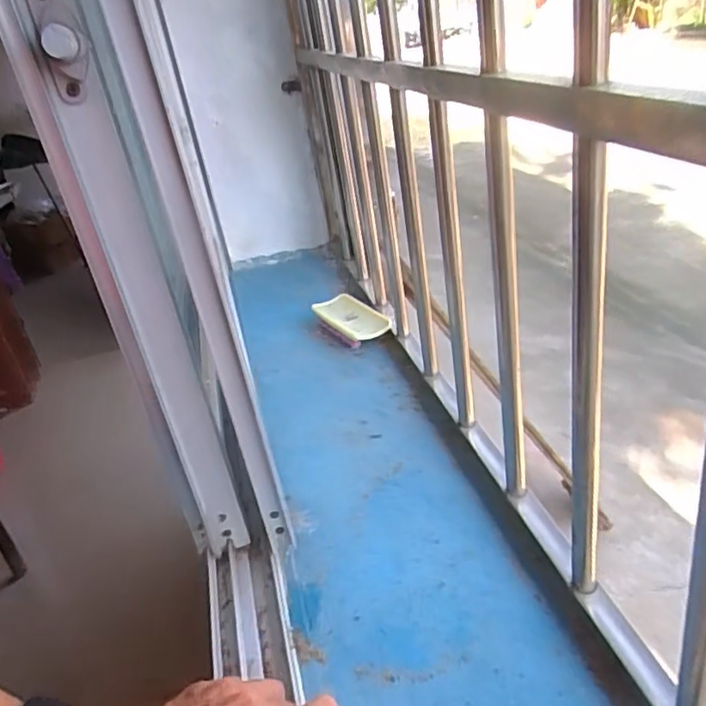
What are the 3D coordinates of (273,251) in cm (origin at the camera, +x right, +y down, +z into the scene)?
(-15.6, -20.1, 120.2)

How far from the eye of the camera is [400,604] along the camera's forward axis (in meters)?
0.49

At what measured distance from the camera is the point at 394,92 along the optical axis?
21.70 inches

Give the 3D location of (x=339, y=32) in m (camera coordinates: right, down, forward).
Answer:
(-0.038, -0.867, 1.618)

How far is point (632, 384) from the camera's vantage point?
7.232ft

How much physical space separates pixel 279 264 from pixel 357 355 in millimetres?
404

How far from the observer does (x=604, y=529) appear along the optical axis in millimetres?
1691

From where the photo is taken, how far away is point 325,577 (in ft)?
1.72

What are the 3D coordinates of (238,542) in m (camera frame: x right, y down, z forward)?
(-0.098, 0.161, 0.540)

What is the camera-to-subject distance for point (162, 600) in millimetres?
2482

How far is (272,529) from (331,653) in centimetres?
10.7

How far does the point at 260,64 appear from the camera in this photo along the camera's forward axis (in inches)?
39.74

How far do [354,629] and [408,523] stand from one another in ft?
0.37

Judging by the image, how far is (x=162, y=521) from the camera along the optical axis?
8.624 ft

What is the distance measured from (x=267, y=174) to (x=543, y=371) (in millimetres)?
1562

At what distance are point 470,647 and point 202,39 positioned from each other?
3.186 feet

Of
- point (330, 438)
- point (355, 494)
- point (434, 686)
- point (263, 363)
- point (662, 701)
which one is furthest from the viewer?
point (263, 363)

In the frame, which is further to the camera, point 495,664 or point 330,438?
point 330,438

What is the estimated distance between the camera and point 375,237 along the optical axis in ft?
3.50

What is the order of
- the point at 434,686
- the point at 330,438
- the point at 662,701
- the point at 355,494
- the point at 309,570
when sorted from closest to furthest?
the point at 662,701, the point at 434,686, the point at 309,570, the point at 355,494, the point at 330,438

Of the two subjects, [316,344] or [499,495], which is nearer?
[499,495]

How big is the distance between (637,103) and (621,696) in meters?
0.37
